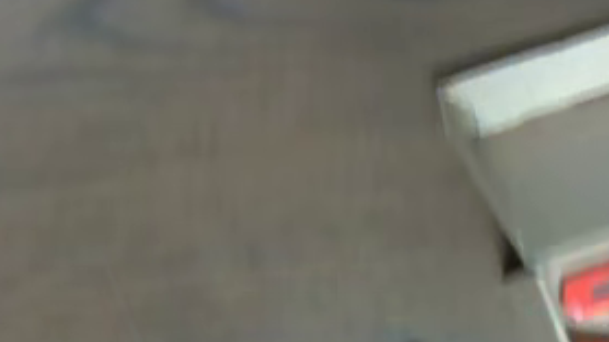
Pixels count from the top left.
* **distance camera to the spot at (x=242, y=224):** 47 centimetres.
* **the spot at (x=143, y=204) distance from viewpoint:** 48 centimetres.
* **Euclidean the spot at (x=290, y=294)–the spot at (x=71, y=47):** 23 centimetres.
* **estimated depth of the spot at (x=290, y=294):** 46 centimetres.
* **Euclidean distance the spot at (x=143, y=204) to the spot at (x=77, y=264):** 6 centimetres.
